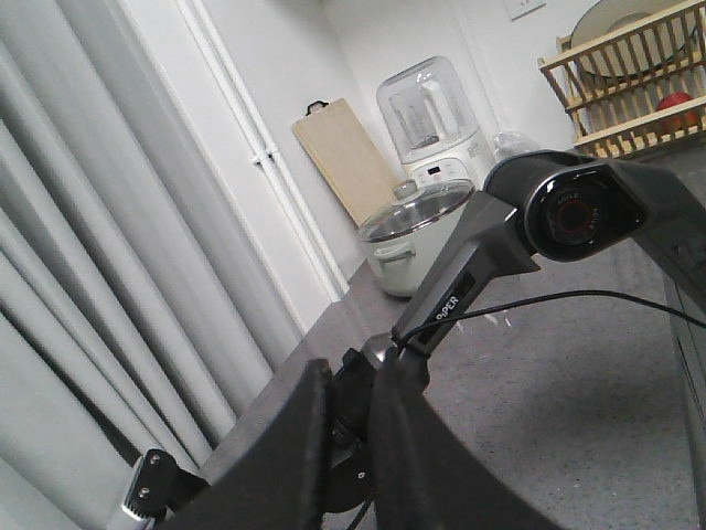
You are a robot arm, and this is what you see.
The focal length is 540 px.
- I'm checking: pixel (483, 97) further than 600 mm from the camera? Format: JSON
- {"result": true}
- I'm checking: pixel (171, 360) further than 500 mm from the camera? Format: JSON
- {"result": true}
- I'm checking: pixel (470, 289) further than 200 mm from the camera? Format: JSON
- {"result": true}
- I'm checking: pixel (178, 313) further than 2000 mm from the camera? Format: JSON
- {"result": false}
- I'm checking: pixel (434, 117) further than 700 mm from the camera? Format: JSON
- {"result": true}
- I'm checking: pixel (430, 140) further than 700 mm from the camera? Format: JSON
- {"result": true}
